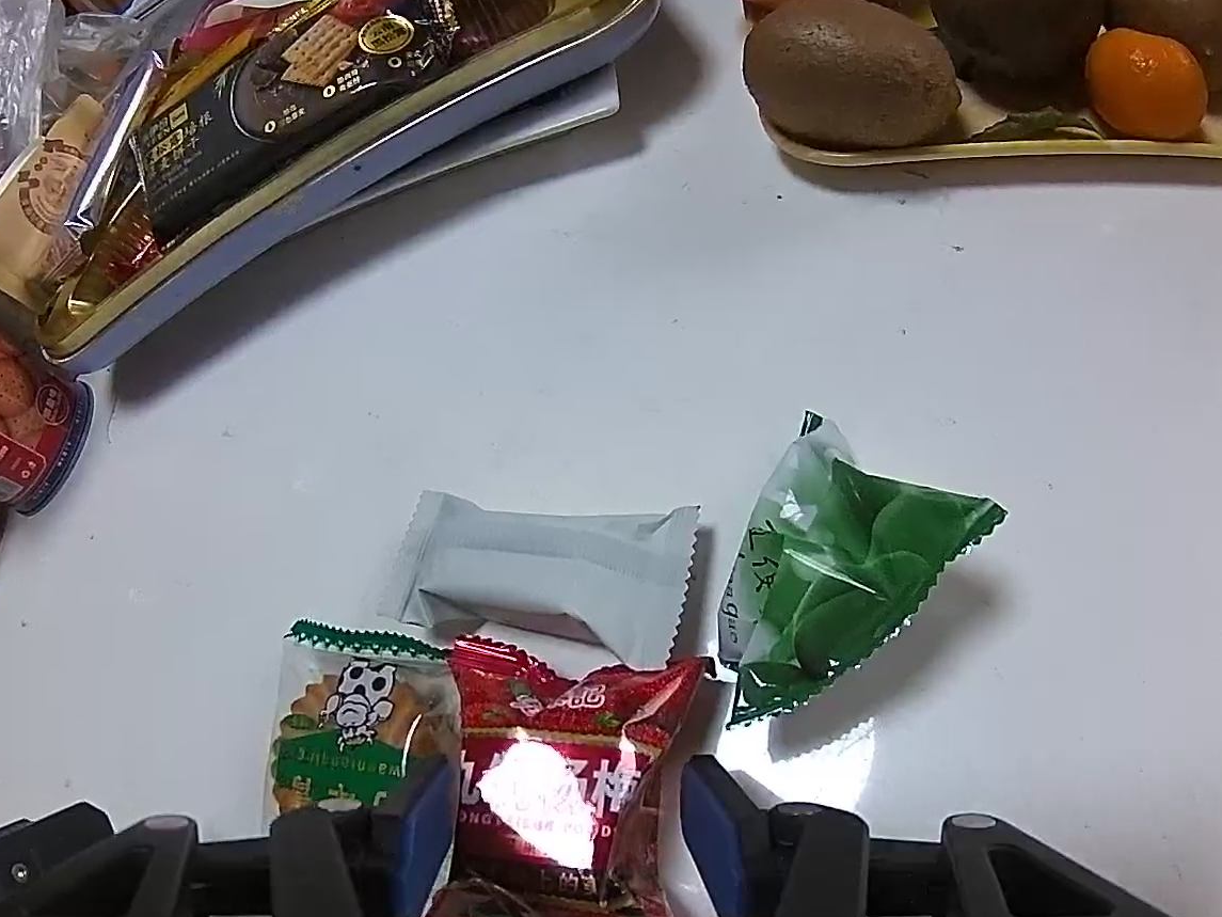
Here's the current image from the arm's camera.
<question>Going to the red snack packet @ (x=571, y=817) after the green packet @ (x=846, y=581), would the gripper head right or left?</question>
<answer>Left</answer>
<question>Which of the green packet @ (x=846, y=581) or the red snack packet @ (x=571, y=817) would a wiper moving downward from the image's top border reach sooner?</question>
<answer>The green packet</answer>
<question>Suppose this picture is shown in an ordinary, unmirrored preview. Does the plain grey-white packet @ (x=548, y=573) appear on the right or left side of the green packet @ (x=846, y=581)?</question>
<answer>Left</answer>
